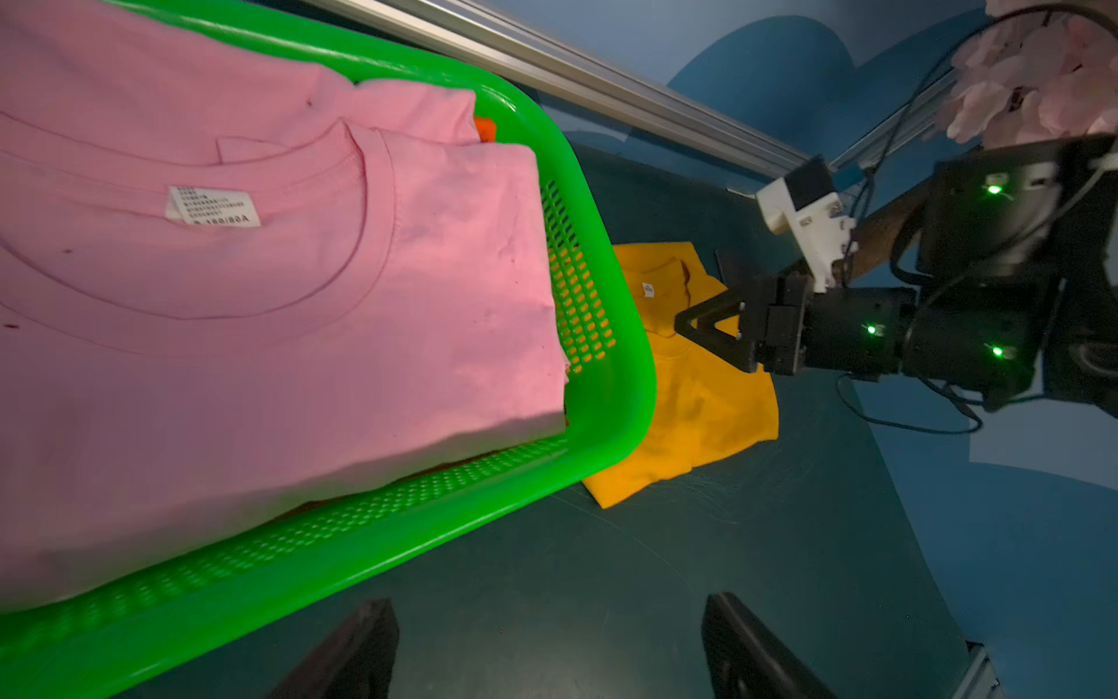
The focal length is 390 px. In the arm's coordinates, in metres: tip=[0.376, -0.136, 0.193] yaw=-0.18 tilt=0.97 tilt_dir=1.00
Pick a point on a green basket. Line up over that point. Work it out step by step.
Green basket: at (397, 518)
Spot straight below the gripper: (411, 558)
Gap right in the image ≈ -0.024 m
Gap up in the image ≈ 0.018 m
Image right, in the arm's axes = (cos(yaw), sin(yaw)) = (cos(-0.18), sin(-0.18)) = (0.984, -0.179)
Image up, in the arm's axes = (-sin(yaw), cos(yaw)) = (0.179, 0.984)
Move = gap right × image right + gap up × image up = -0.024 × (0.984, -0.179) + 0.018 × (0.179, 0.984) = (-0.020, 0.022) m
New position = tip + move = (0.376, -0.136) + (-0.020, 0.022) = (0.356, -0.114) m
Length of the move = √((-0.020)² + 0.022²) = 0.030 m
Already lined up (within 0.02 m)? 0.030 ≥ 0.02, so no
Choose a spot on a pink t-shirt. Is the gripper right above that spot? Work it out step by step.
Pink t-shirt: at (234, 374)
Spot straight below the gripper: (411, 558)
Gap right in the image ≈ -0.100 m
Gap up in the image ≈ 0.077 m
Image right, in the arm's axes = (cos(yaw), sin(yaw)) = (cos(-0.18), sin(-0.18)) = (0.984, -0.179)
Image up, in the arm's axes = (-sin(yaw), cos(yaw)) = (0.179, 0.984)
Move = gap right × image right + gap up × image up = -0.100 × (0.984, -0.179) + 0.077 × (0.179, 0.984) = (-0.085, 0.094) m
New position = tip + move = (0.376, -0.136) + (-0.085, 0.094) = (0.291, -0.042) m
Length of the move = √((-0.085)² + 0.094²) = 0.127 m
Lined up (within 0.02 m)? 0.127 ≥ 0.02, so no
